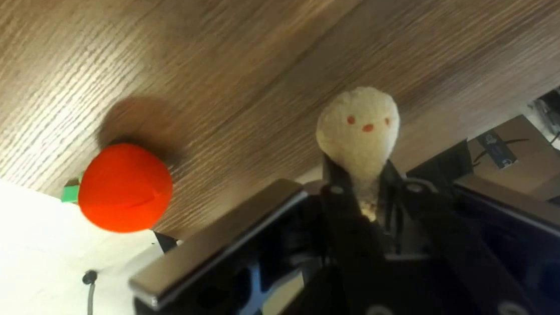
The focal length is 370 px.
What gripper opening do I need for the round red-orange toy at (126, 183)? I need it in mm. approx. 49 mm
What is the distance between the camera and the round red-orange toy at (126, 183)? I need it in mm. approx. 204 mm
